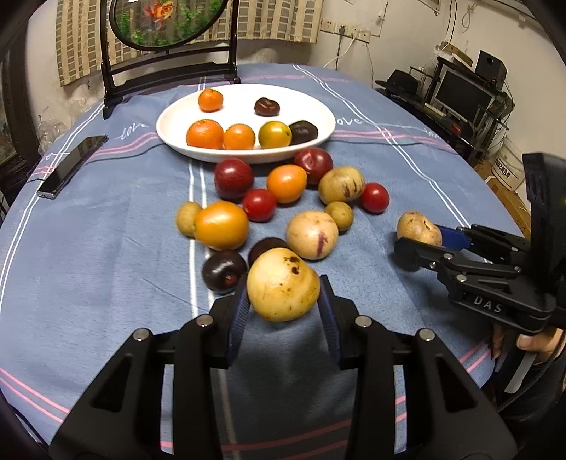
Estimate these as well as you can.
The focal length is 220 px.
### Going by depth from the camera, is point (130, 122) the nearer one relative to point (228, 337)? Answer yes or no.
no

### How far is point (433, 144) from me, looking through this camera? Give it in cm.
approx. 34.4 centimeters

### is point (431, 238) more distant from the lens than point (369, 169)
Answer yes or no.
no

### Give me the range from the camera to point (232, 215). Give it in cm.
approx. 14.7 centimeters

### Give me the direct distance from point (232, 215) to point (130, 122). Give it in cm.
approx. 34.5 centimeters

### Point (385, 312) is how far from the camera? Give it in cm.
approx. 14.2 centimeters

